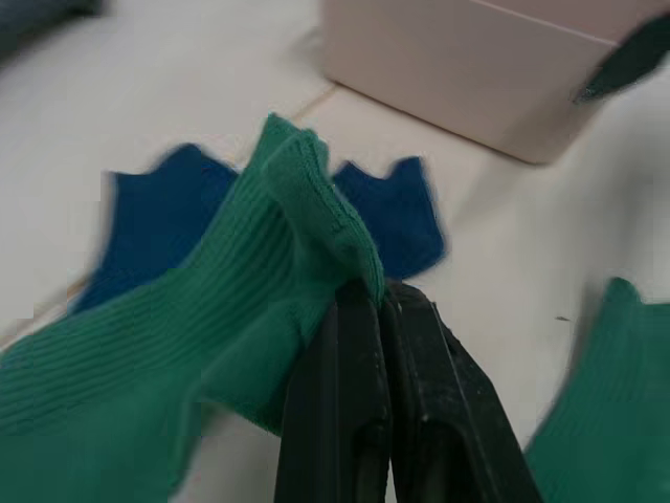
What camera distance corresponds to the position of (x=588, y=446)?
18.4cm

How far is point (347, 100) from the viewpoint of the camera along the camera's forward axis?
13.93 inches

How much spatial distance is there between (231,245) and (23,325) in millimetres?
155

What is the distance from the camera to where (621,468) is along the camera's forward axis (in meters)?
0.18

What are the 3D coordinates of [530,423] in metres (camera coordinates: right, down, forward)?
(0.093, 0.083, 0.194)

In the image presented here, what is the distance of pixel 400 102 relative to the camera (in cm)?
32.5

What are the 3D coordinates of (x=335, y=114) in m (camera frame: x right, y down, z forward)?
(0.000, -0.112, 0.342)

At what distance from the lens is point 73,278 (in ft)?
0.76

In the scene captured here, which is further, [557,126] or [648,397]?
[557,126]

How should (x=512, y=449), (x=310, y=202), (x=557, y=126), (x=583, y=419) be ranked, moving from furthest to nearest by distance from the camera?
(x=557, y=126)
(x=583, y=419)
(x=310, y=202)
(x=512, y=449)

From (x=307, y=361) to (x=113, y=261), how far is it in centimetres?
20.4

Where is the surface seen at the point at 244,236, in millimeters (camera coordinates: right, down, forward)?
(-27, -4, 124)

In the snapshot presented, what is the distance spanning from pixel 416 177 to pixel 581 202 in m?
0.12

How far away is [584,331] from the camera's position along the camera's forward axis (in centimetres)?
22.7

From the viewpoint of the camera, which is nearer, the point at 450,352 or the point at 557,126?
the point at 450,352

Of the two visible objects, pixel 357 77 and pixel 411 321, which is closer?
pixel 411 321

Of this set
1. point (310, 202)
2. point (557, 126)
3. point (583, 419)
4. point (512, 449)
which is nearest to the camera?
point (512, 449)

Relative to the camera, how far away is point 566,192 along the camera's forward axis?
29.8cm

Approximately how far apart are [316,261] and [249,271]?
1.36 inches

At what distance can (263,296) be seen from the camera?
122 millimetres

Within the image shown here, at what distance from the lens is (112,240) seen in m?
0.24

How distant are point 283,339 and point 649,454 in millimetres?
198

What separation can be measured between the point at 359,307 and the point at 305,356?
1.3 centimetres
